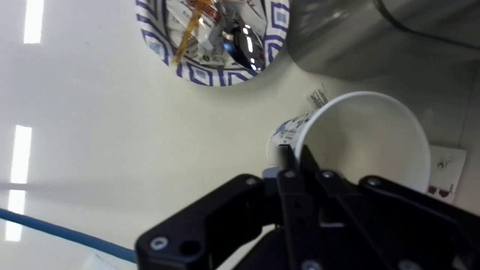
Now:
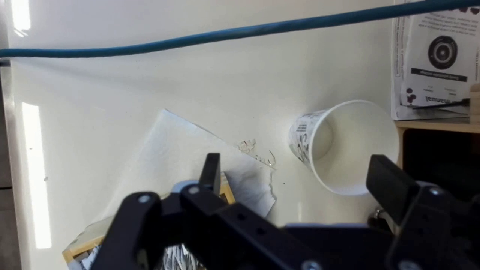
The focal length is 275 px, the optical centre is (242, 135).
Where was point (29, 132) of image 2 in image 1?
out of view
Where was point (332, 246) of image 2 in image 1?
on the gripper
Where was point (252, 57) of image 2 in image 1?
hidden
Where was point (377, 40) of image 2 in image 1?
hidden
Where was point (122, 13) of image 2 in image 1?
[67, 152]
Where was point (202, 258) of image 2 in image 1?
on the gripper
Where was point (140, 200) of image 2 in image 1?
on the gripper
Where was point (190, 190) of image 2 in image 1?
on the gripper
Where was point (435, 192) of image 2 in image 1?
on the gripper
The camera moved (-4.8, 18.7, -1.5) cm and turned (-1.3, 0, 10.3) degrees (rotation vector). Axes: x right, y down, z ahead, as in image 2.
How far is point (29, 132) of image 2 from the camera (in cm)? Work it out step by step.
In image 1: out of view, so can't triangulate
Estimated depth ≈ 31.4 cm
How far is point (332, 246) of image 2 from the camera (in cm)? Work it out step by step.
In image 1: it moves with the camera, so can't triangulate
Estimated depth ≈ 8.7 cm
